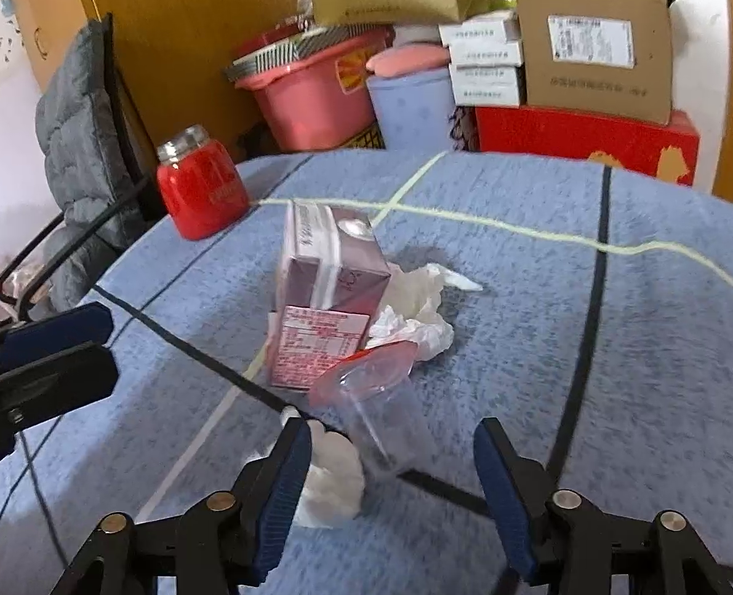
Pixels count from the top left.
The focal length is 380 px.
Question: Can you tell how far the blue checked cloth seen at (669, 351) is from the camera?
Answer: That's 13.2 cm.

Question: i need the depth for the surface at (672, 177)
Answer: 44.7 cm or so.

Question: How far apart are the blue checked cloth seen at (669, 351) and the surface at (481, 115) in real space, point to point?
Answer: It's about 57.3 cm.

Question: What's the depth of the surface at (448, 26) in this frame?
Answer: Around 49.7 cm.

Question: distance camera the surface at (588, 468)
Answer: I'd estimate 11.3 cm.

